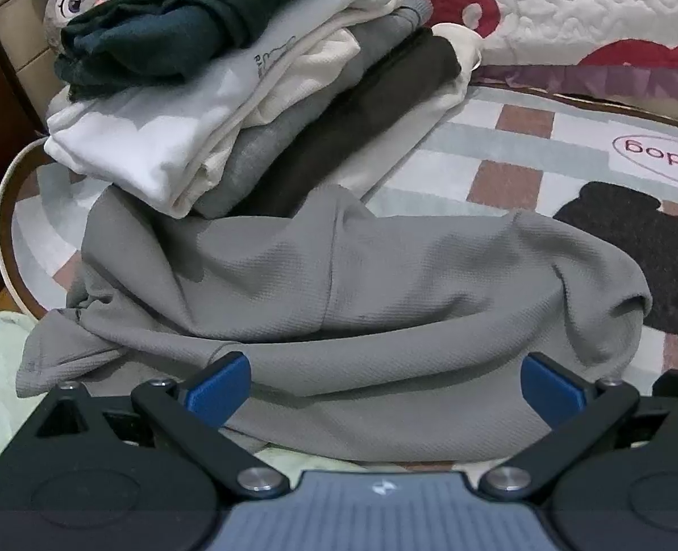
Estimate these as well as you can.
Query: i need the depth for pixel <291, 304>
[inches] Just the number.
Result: 10.6
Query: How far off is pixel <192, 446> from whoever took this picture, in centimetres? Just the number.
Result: 7.2
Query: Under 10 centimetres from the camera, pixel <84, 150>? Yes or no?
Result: no
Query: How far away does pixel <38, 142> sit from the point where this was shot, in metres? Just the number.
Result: 0.490
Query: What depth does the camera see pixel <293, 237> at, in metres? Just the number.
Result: 0.277
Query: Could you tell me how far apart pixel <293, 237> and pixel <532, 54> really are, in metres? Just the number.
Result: 0.427
